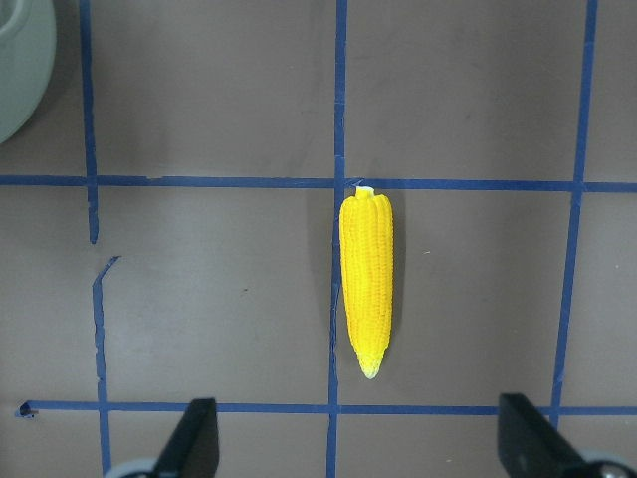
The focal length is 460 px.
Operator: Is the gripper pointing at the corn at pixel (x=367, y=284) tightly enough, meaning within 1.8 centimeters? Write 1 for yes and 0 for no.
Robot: 0
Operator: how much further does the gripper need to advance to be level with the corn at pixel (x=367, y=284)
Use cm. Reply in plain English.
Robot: About 26.5 centimeters, forward only.
